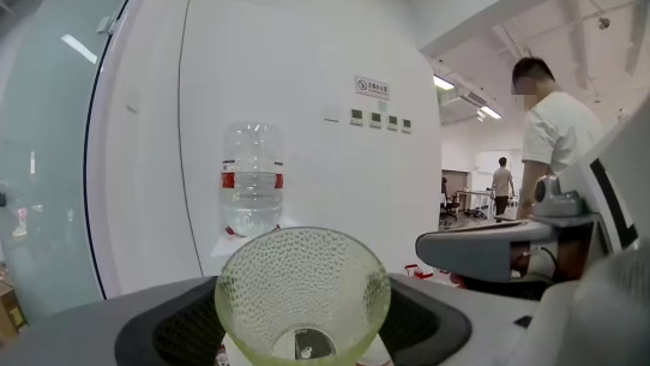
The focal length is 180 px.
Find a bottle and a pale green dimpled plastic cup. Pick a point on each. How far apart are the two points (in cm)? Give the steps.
Bottle: at (253, 148), depth ≈ 64.9 cm
Pale green dimpled plastic cup: at (293, 280), depth ≈ 9.8 cm
Difference in the image plane ≈ 25.5 cm
Depth difference = 64.9 − 9.8 = 55.1 cm
Straight-line distance = √(difference in the image plane² + depth difference²) = √(25.5² + 55.1²) = 60.7 cm
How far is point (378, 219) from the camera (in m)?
1.088
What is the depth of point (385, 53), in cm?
107.8
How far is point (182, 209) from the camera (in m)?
0.787
